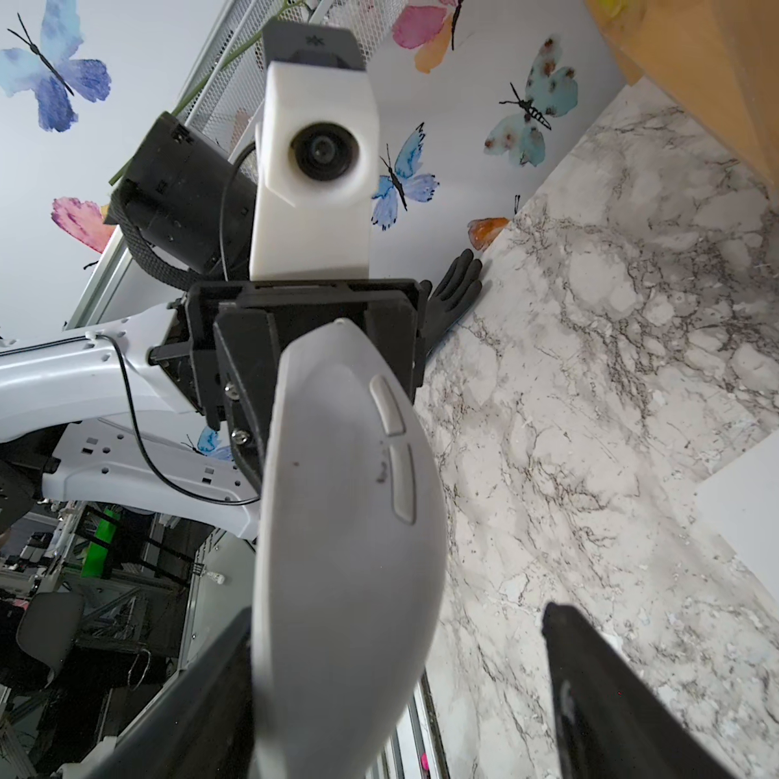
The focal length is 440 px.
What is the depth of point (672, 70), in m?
0.384
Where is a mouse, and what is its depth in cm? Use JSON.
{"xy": [348, 539], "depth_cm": 8.1}
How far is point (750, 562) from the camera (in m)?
0.263
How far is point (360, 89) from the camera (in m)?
0.121
